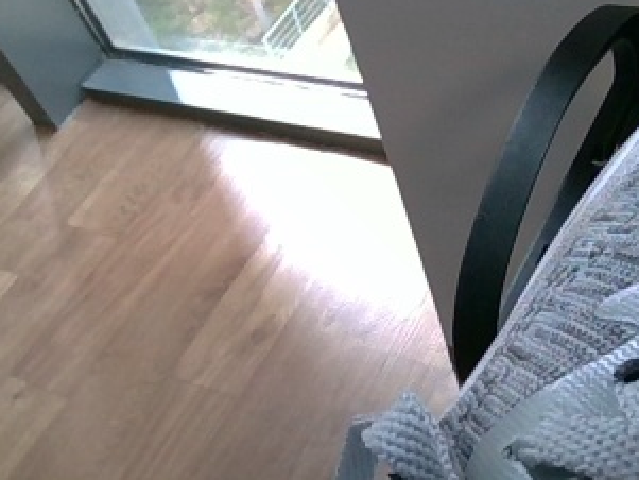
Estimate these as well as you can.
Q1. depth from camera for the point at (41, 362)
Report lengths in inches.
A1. About 48.8 in

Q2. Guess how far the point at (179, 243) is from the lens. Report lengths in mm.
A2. About 1336 mm

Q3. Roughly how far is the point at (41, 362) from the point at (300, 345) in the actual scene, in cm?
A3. About 39.0 cm

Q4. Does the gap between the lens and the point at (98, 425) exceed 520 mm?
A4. Yes

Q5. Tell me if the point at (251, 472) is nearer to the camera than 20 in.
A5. No

